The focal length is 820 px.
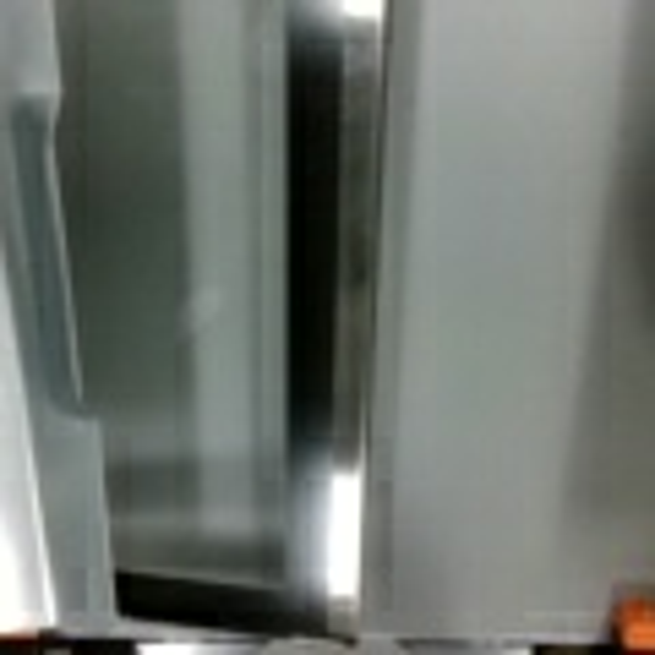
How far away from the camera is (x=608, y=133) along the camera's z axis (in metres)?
0.302

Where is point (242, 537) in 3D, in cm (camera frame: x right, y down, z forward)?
(-4.7, 7.9, 35.3)

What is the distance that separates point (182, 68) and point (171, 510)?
177 mm

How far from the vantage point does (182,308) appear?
0.318 m

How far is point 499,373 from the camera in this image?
339mm

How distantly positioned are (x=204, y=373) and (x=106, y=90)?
0.360 ft

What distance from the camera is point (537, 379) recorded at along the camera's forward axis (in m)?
0.340

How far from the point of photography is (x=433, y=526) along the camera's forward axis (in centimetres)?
36.7

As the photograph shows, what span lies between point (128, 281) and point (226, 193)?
0.051 m

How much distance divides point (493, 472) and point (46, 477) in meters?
0.180

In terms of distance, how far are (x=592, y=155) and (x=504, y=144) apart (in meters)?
0.032

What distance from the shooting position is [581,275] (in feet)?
1.059

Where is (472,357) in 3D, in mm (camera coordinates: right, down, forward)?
(48, 2, 336)

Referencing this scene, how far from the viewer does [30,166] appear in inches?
9.38

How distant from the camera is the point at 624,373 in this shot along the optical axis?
0.339 meters

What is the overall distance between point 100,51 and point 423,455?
0.652ft

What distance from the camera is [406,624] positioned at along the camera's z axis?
0.387m

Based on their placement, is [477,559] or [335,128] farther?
[477,559]

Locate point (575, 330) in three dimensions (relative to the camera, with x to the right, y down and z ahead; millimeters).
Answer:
(89, -9, 332)
